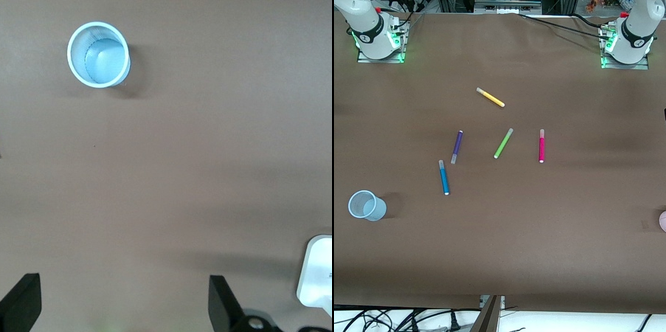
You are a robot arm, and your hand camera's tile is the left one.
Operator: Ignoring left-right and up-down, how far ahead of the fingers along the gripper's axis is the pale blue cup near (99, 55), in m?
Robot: 0.362 m more.
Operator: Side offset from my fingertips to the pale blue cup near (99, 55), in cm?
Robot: 6.9 cm left, more or less.
